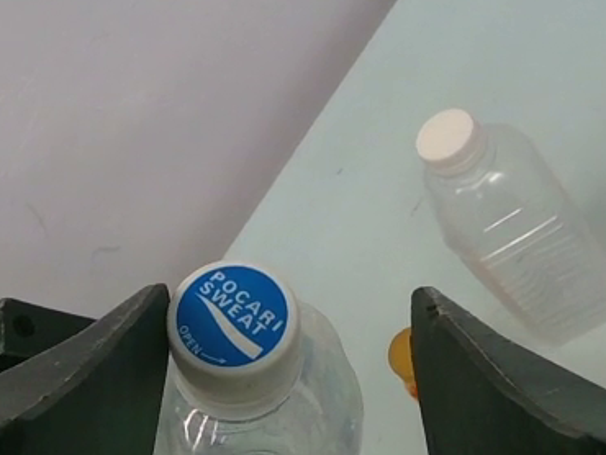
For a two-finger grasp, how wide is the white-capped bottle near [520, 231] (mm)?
About 78 mm across.

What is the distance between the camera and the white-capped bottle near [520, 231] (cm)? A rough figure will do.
Depth: 41 cm.

